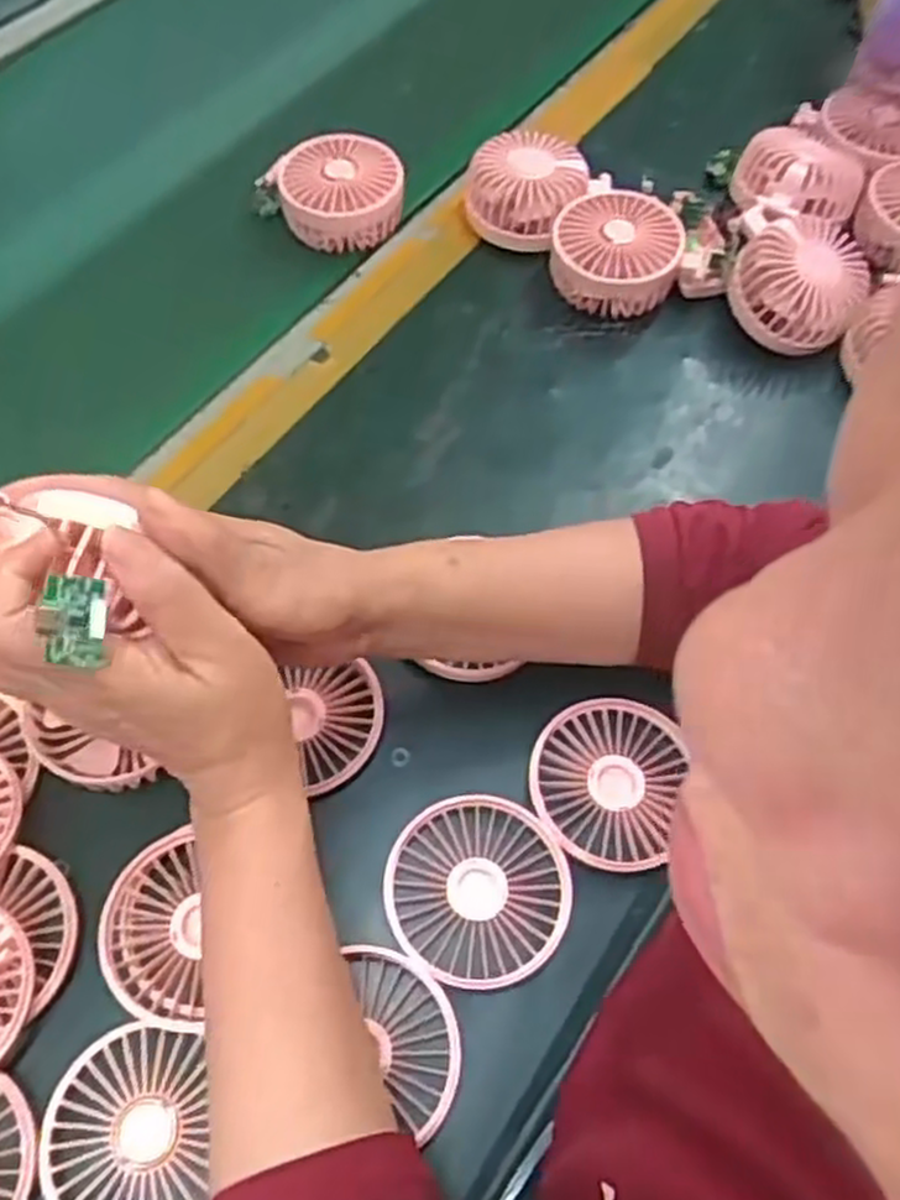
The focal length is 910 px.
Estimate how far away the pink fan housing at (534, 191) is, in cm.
64.7
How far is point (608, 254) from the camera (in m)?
0.601
